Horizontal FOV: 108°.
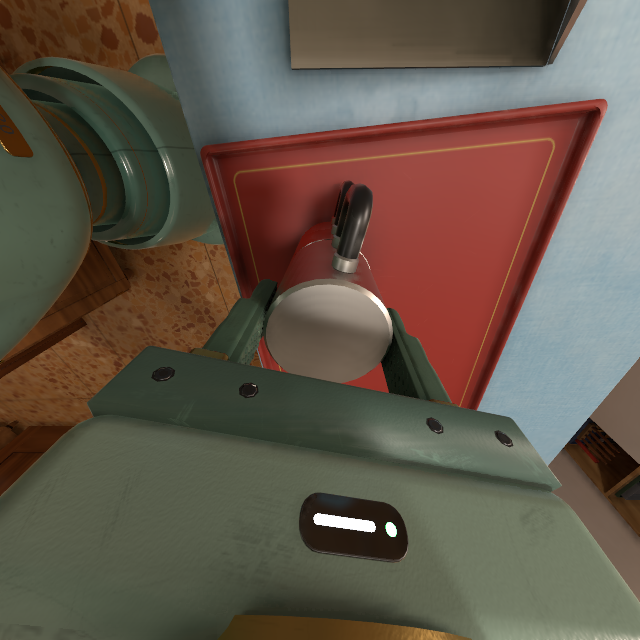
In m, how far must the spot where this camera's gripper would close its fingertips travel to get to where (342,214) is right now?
0.057

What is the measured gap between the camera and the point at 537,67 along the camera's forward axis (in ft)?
0.572

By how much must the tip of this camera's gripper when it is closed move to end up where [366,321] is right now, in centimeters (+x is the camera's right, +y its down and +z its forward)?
(1.8, 0.9, -3.9)

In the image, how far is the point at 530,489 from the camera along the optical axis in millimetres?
54

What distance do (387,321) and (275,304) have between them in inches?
2.16

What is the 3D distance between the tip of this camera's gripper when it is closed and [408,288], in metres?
0.154

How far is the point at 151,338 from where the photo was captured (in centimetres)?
136.6

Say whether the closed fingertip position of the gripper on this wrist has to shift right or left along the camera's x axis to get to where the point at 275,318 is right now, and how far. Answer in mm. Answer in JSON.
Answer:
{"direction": "left", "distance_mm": 27}

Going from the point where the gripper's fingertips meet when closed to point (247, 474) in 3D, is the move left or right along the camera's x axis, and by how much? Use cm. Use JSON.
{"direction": "left", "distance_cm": 1.8}

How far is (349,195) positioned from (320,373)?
0.310 ft

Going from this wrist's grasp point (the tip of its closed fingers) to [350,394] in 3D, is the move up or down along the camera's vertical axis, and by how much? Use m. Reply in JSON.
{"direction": "down", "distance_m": 0.029}

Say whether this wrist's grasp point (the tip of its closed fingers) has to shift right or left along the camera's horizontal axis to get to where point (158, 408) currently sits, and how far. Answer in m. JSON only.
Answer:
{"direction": "left", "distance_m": 0.039}

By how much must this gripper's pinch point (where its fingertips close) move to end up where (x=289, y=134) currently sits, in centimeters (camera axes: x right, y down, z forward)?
(-3.2, -15.3, 4.9)

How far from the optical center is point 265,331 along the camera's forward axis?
119 millimetres

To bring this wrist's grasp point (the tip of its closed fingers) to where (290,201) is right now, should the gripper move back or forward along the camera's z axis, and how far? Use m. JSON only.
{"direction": "forward", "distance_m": 0.072}

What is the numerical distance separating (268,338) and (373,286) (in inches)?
2.41

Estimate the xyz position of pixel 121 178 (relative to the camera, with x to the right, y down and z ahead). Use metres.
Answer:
(-0.353, -0.252, 0.411)

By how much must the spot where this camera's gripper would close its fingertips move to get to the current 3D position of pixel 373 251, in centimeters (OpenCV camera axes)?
(5.2, -6.5, 9.4)

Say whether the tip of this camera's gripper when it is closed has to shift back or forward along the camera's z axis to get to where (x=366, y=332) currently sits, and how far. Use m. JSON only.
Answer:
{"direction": "back", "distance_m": 0.036}

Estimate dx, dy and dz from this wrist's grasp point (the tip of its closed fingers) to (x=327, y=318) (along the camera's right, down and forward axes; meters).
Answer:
(-0.001, 0.008, -0.039)
